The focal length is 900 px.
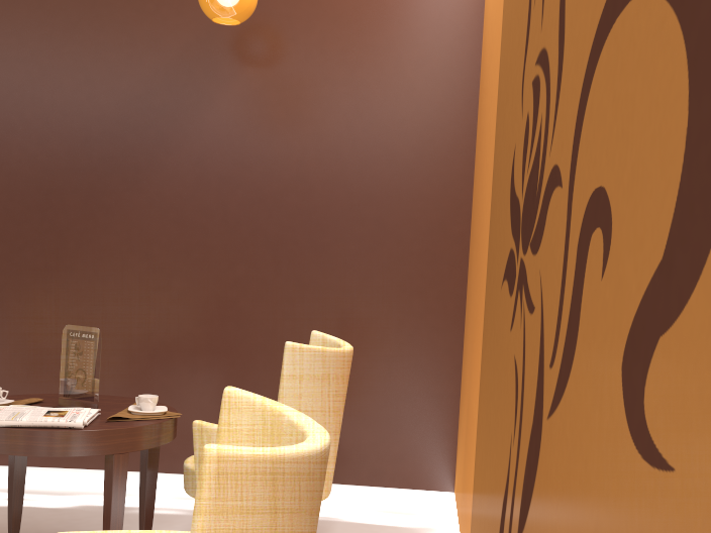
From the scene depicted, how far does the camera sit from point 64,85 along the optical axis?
503 centimetres

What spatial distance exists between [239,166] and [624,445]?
422 centimetres

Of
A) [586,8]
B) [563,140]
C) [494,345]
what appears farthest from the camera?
[494,345]

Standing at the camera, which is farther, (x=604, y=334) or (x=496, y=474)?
(x=496, y=474)

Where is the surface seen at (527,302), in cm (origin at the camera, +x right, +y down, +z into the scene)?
(39, 8, 202)

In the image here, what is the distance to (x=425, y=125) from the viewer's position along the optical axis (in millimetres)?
4986

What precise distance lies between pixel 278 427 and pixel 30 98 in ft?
12.1

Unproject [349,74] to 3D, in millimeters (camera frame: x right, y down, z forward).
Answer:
(-30, -1072, 5016)

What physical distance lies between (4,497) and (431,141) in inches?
117

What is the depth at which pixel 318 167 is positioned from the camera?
5020mm

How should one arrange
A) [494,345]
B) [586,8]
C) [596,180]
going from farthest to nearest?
1. [494,345]
2. [586,8]
3. [596,180]

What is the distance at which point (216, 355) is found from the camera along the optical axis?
5.04m

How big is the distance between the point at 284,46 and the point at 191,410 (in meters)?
2.10

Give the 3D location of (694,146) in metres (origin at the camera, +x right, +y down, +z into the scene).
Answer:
(0.31, -0.11, 0.80)

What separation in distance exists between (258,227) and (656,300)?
423 cm

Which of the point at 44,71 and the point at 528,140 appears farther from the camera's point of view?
the point at 44,71

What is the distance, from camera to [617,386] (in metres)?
1.05

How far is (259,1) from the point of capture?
16.5 feet

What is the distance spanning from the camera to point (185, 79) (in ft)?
16.5

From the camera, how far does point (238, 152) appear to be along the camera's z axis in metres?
5.04

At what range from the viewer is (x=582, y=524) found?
1.21 m

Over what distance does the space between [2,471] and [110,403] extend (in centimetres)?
171

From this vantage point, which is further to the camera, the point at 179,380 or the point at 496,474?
the point at 179,380
